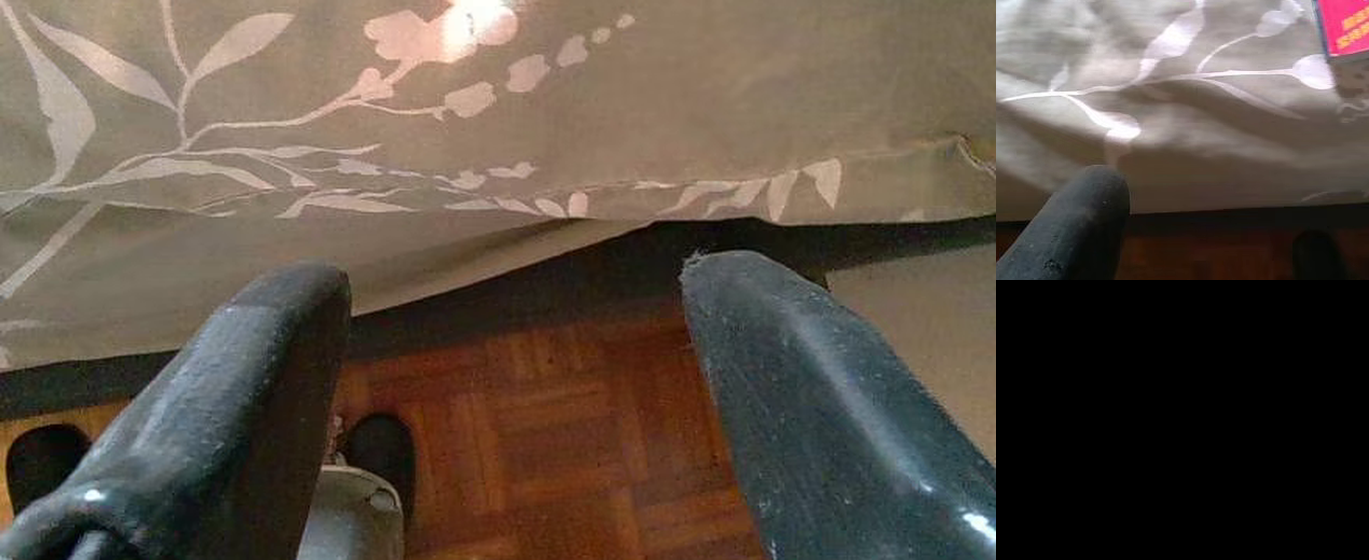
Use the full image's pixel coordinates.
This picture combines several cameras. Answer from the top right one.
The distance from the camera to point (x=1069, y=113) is 11 in.
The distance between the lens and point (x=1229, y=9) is 10 in.
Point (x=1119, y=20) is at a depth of 11 in.
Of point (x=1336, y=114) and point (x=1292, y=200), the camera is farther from point (x=1292, y=200).
